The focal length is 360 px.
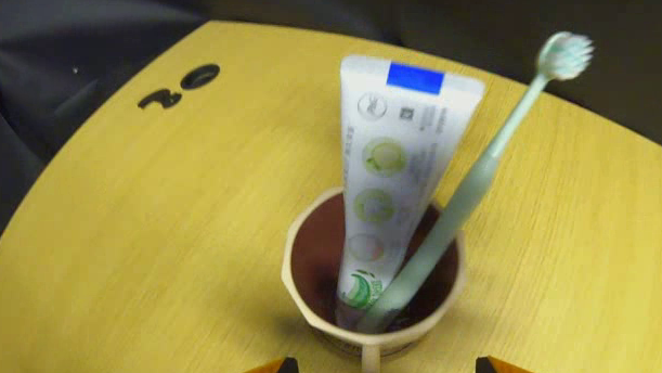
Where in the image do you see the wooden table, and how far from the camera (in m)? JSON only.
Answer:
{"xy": [124, 247], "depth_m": 0.358}

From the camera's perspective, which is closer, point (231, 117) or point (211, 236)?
point (211, 236)

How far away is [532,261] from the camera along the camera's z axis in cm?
27.5

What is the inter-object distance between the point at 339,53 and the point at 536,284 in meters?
0.425

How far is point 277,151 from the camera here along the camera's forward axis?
392 millimetres

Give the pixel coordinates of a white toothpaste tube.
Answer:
(394, 149)

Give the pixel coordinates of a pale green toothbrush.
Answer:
[487,171]

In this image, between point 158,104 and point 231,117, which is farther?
point 158,104

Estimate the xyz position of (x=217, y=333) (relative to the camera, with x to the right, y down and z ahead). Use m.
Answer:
(-0.112, 0.151, 0.289)

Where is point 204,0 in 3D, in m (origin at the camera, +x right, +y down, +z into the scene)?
(-0.201, -0.316, 0.430)

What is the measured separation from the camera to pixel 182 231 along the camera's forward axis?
356mm

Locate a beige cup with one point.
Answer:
[341, 323]

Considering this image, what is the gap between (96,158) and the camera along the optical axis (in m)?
0.455

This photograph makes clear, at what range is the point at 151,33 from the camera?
489 millimetres

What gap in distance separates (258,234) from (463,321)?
21.3 cm

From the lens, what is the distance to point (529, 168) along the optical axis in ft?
1.079

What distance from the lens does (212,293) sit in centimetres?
31.2

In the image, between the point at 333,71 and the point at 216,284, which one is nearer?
the point at 216,284

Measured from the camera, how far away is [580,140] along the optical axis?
33.6cm

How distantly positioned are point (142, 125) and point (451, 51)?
447 millimetres

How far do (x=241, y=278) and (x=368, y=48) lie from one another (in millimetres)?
387
